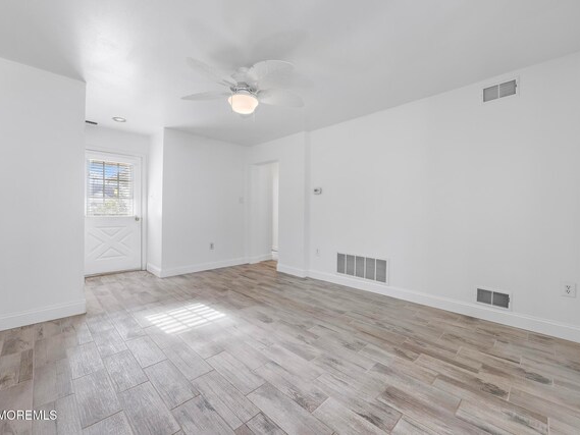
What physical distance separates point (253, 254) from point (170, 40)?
4132 millimetres

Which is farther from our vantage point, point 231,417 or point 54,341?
point 54,341

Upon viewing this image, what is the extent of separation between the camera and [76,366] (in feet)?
5.86

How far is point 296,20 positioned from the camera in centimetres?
184

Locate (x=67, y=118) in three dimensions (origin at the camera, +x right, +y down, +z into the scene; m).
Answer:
(-2.31, -1.03, 2.59)

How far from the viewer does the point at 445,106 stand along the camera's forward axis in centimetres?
298

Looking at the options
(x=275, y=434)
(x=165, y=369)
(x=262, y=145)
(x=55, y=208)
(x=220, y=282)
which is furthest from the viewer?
(x=262, y=145)

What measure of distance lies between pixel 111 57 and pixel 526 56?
3.66 metres

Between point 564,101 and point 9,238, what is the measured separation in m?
5.18

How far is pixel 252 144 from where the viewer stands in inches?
206

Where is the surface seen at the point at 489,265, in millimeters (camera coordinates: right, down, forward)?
(2039, 490, 2721)

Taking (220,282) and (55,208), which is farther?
(220,282)

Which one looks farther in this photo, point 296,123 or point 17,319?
point 296,123

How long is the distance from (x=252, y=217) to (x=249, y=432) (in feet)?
14.3

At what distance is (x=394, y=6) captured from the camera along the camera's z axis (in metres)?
1.73

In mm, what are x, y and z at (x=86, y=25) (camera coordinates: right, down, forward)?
(-1511, -1417, 1852)

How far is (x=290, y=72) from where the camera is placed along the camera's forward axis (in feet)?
7.92

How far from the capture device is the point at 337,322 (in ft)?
8.65

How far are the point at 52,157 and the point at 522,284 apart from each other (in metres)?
4.78

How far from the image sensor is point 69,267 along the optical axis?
2628 millimetres

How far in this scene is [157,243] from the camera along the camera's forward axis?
436 cm

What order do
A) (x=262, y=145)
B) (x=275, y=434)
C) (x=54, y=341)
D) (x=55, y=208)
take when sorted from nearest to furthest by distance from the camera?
(x=275, y=434), (x=54, y=341), (x=55, y=208), (x=262, y=145)

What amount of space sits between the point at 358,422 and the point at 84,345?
216 centimetres
